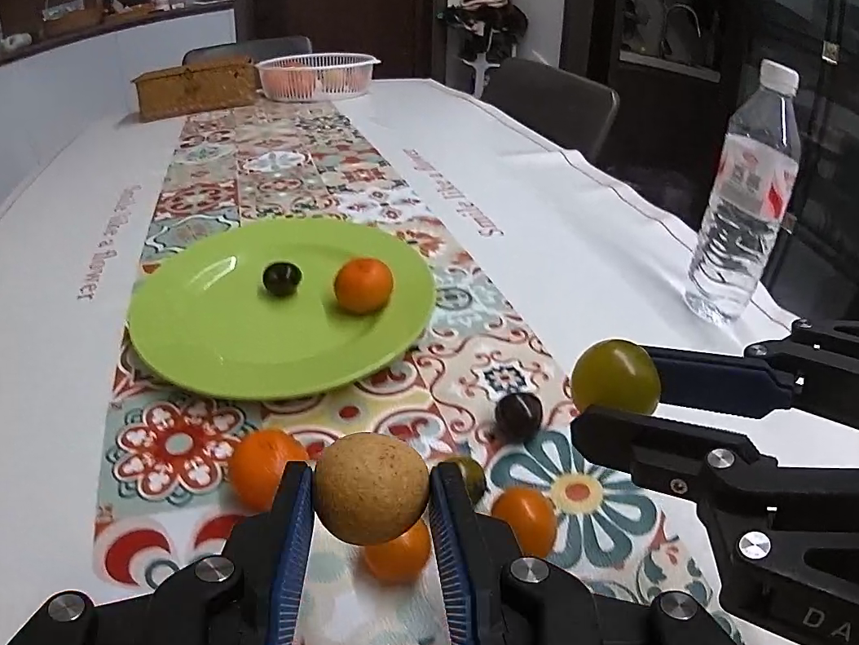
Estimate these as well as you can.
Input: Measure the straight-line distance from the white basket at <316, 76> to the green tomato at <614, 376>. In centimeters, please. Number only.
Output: 96.7
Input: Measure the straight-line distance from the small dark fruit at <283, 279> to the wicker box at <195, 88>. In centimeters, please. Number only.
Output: 77.8
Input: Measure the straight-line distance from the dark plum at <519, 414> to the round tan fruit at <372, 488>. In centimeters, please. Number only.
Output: 17.3
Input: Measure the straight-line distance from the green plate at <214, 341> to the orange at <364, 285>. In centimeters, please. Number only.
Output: 10.8
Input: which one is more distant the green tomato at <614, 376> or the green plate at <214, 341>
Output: green plate
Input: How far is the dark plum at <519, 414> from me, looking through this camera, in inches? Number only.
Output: 10.2
